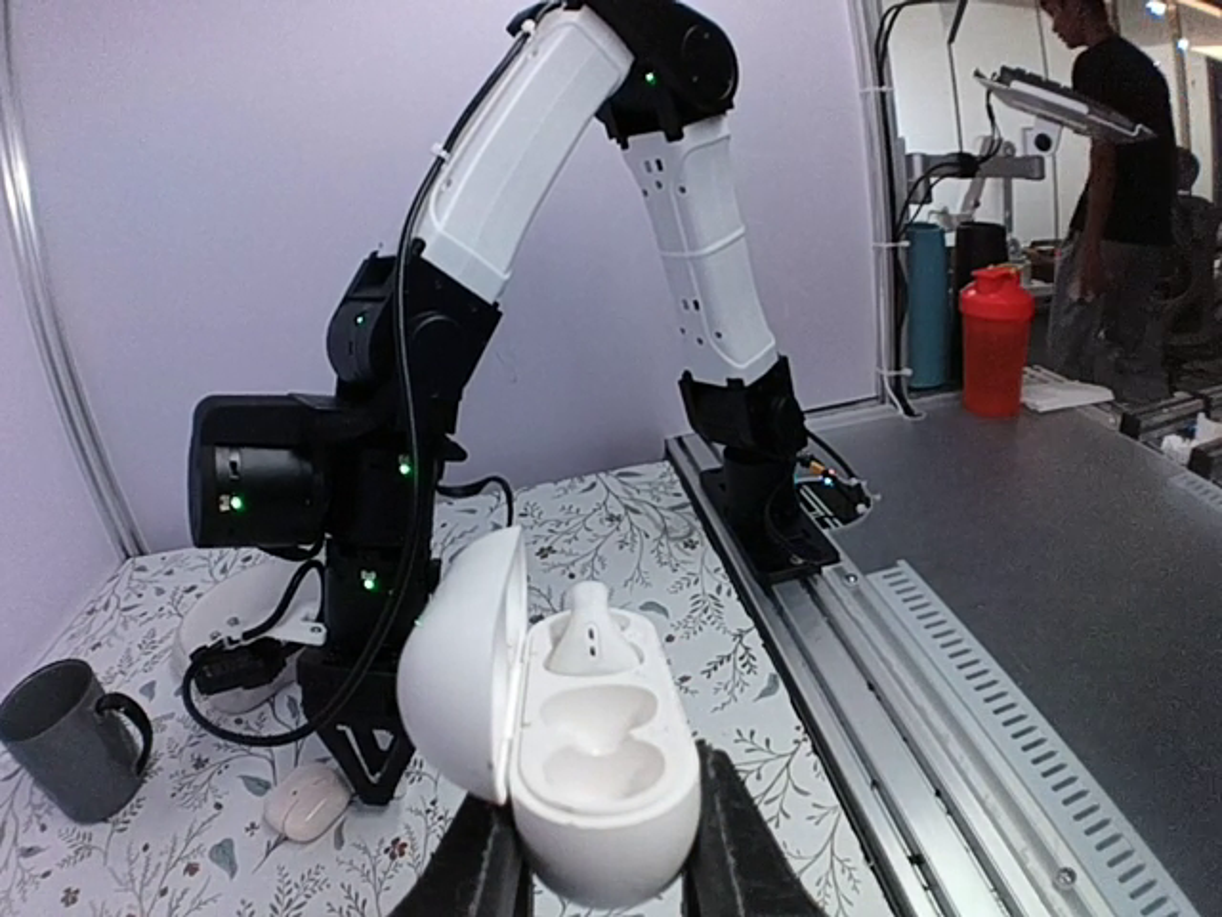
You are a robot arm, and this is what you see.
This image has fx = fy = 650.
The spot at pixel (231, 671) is 109mm above the work surface.
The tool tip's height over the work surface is 214mm.
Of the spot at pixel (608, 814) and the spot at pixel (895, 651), the spot at pixel (895, 651) is lower.
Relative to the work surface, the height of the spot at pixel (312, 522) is 183mm.
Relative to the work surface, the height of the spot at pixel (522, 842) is 229mm.
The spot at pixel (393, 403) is 222mm above the work surface.
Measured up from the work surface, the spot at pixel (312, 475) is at 203mm.
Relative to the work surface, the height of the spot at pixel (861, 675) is 0mm.
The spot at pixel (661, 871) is 226mm above the work surface.
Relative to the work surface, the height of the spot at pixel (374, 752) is 39mm.
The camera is 298mm above the work surface.
